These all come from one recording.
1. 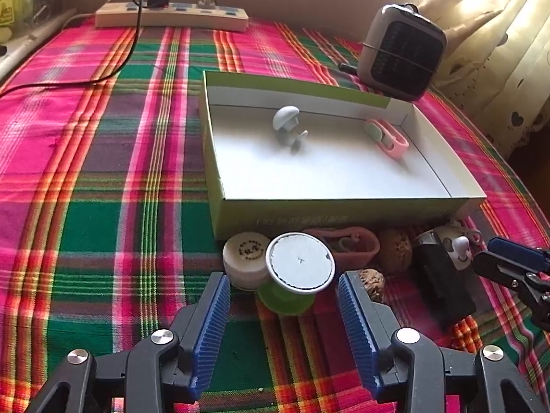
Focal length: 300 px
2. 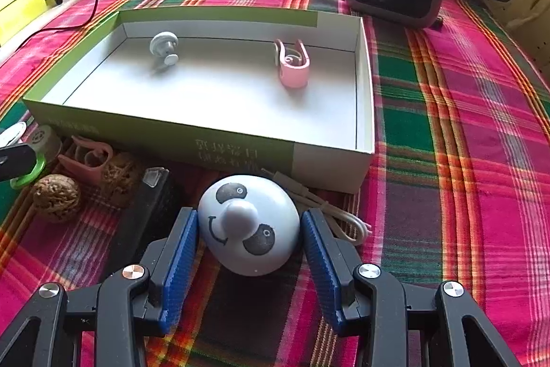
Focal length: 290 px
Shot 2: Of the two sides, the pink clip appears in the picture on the left.
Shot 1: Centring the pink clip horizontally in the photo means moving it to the left.
